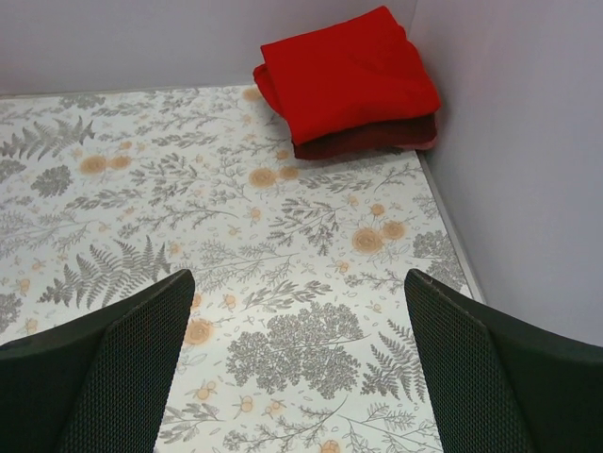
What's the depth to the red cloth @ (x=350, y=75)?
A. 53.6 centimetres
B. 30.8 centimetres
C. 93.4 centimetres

A

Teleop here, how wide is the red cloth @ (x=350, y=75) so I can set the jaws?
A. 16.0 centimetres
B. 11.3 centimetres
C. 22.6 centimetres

C

